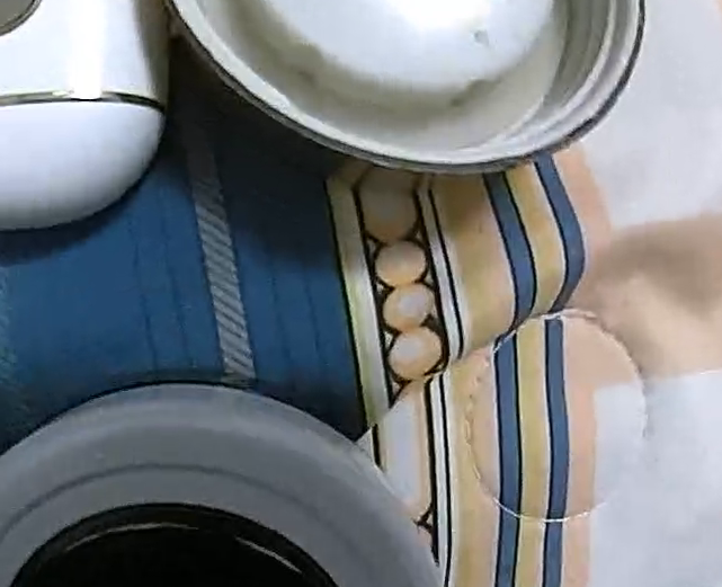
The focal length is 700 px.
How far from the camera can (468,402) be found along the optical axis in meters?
0.10

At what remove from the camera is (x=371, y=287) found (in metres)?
0.10

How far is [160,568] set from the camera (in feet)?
0.26

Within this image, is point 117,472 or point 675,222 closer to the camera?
point 117,472

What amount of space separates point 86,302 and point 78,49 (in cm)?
3.7

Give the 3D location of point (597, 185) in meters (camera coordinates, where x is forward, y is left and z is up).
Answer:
(0.109, -0.039, 0.019)

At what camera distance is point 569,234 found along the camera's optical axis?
108 mm

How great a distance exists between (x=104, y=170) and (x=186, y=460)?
0.125ft

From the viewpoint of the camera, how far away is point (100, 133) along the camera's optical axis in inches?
3.17

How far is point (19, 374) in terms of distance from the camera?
0.09 m

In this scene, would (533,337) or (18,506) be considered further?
(533,337)

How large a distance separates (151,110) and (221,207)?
18mm

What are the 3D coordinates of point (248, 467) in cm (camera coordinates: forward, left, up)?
(8.2, 1.4, -2.1)

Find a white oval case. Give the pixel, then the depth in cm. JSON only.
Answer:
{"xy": [12, 62], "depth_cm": 7.5}

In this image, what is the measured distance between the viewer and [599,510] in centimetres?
11.1

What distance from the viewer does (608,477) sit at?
11.1cm
